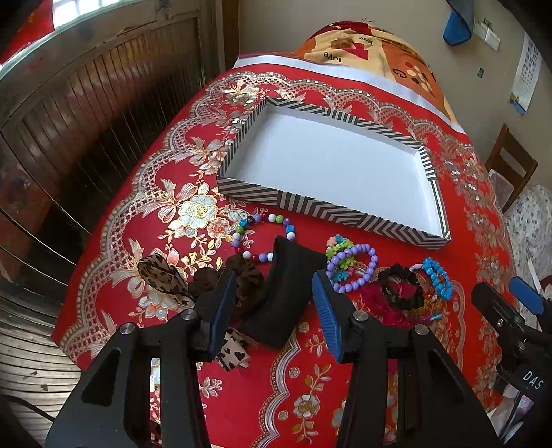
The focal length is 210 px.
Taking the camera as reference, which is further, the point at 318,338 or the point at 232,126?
the point at 232,126

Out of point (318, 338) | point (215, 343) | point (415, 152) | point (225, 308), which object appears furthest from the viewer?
point (415, 152)

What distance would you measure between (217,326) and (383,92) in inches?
22.94

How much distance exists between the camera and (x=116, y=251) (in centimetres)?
22.7

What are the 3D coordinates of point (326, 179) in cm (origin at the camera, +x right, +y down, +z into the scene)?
(7.7, -6.7, 29.8)

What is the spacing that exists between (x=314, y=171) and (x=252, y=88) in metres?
0.287

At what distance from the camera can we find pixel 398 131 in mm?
400

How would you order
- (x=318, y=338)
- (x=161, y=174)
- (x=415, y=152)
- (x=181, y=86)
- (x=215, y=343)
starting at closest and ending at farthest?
(x=215, y=343), (x=318, y=338), (x=161, y=174), (x=415, y=152), (x=181, y=86)

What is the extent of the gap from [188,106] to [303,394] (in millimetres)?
538

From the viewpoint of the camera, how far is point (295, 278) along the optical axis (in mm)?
194

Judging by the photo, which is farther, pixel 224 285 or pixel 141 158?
pixel 141 158

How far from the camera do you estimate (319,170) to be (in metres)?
0.307

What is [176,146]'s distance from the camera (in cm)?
32.5

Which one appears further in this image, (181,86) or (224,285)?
(181,86)

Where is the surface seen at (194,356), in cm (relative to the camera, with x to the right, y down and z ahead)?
(-2.9, 4.7, 6.3)

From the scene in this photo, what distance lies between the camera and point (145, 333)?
6.7 centimetres

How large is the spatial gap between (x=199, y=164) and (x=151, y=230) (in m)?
0.124

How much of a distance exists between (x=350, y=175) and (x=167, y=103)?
1.735 feet

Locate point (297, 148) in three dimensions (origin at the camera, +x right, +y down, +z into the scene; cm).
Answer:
(3.9, -12.5, 32.8)

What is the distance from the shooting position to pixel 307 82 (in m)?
0.417

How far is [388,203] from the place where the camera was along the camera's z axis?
0.285m

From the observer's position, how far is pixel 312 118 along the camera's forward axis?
0.368 m

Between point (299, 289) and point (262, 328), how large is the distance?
5.0 centimetres
